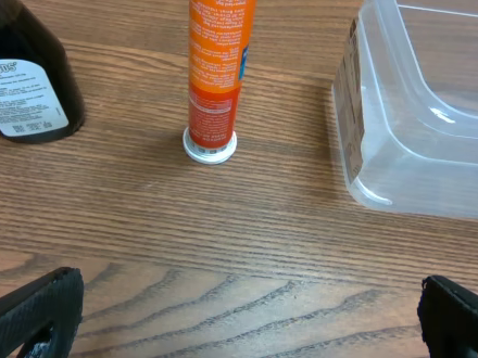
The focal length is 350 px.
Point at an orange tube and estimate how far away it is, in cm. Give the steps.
Location: (217, 60)
Endpoints: (189, 63), (245, 66)
Apparent size = √((245 - 189)² + (66 - 63)²) = 56 px
Real size ≈ 2.6 cm
Distance = focal length · real size / apparent size = 350 · 2.6 / 56 = 16.2 cm
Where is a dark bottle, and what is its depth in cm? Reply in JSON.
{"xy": [4, 60], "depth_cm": 15.8}
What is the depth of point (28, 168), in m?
0.203
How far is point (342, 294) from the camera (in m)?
0.191
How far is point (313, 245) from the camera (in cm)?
20.4
